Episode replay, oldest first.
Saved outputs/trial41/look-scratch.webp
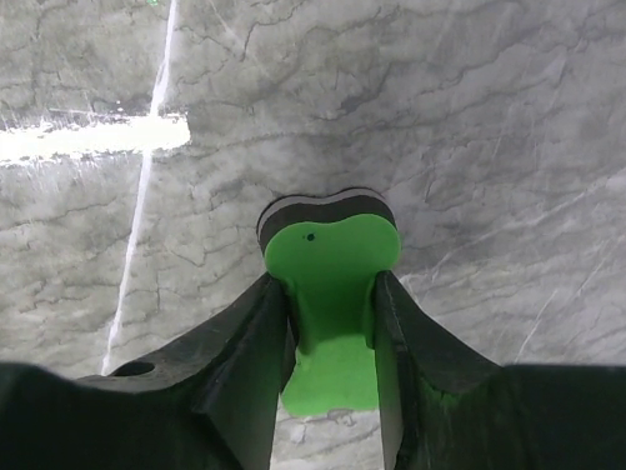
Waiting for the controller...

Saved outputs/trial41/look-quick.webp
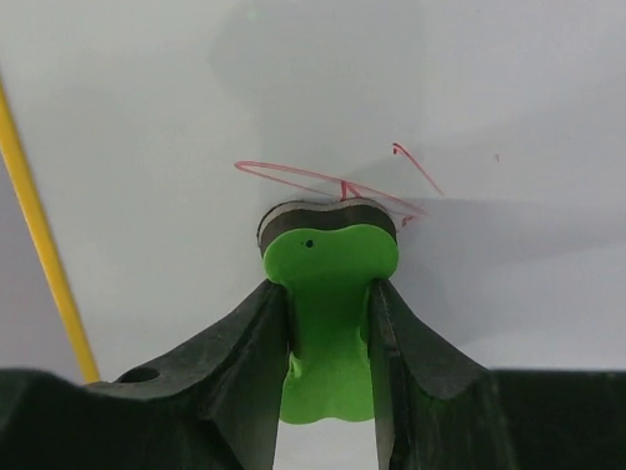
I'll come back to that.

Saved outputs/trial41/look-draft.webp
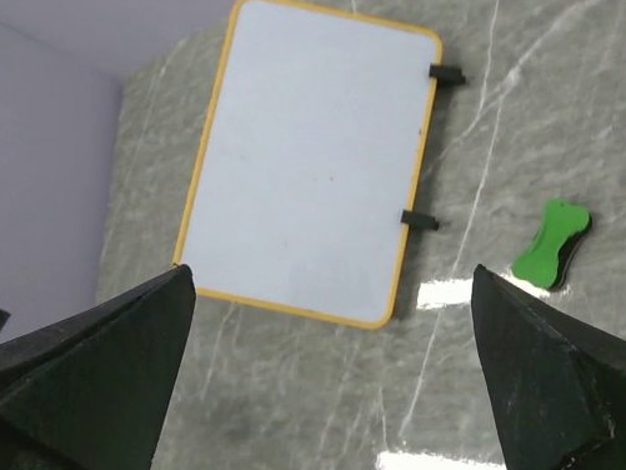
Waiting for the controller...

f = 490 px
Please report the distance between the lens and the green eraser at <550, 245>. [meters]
0.380
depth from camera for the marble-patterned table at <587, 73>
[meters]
0.403
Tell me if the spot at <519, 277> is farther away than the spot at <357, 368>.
nope
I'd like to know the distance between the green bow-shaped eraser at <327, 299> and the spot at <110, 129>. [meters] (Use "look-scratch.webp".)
0.071
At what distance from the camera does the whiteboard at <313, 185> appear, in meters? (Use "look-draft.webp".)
0.471
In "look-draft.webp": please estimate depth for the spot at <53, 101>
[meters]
0.898
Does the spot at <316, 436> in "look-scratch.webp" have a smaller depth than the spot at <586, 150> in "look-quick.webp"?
nope
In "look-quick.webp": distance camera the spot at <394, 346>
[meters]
0.089
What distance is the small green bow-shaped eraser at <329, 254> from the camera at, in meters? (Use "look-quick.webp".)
0.127
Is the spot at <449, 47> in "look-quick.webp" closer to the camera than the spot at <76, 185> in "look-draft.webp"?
yep
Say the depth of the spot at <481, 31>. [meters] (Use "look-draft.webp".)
0.477
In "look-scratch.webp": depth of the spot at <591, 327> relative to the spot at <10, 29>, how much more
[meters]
0.071
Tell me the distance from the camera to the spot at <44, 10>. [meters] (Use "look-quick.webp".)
0.124
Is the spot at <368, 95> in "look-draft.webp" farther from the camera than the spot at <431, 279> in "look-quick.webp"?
yep
